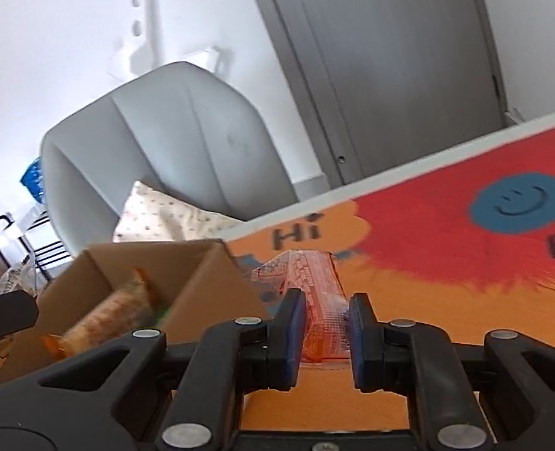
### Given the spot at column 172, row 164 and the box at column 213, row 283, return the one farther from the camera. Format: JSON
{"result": "spot at column 172, row 164"}

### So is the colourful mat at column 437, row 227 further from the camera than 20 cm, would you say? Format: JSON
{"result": true}

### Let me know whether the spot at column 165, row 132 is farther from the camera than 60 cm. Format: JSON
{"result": true}

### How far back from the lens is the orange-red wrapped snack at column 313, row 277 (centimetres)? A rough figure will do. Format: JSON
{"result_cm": 15}

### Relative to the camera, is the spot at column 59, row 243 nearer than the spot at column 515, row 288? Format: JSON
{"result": false}

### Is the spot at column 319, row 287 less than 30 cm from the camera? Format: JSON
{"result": true}

